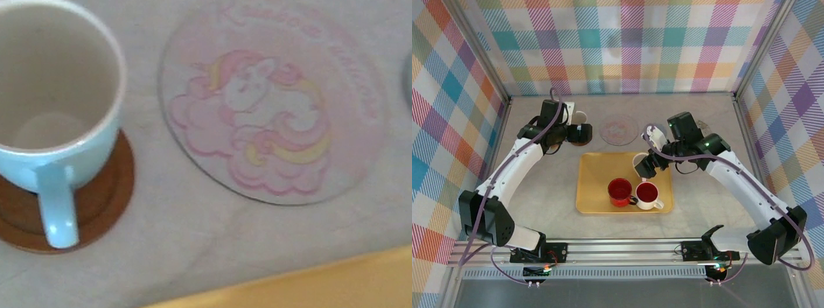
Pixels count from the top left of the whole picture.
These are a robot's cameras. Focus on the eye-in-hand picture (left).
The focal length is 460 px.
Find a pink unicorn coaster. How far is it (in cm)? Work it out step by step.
Location: (275, 103)
Edge pixels: (174, 33), (371, 165)
Size in pixels = sqrt((371 - 174)^2 + (165 - 33)^2) = 237 px
Real size: about 18.2 cm
Distance from the camera = focal length * real size / size in pixels = 460 * 18.2 / 237 = 35.3 cm
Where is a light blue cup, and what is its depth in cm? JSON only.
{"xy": [35, 103], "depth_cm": 29.0}
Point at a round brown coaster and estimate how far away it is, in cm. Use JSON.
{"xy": [101, 201], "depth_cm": 30.1}
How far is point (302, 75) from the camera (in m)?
0.36
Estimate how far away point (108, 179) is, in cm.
30.6
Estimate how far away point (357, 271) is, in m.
0.32
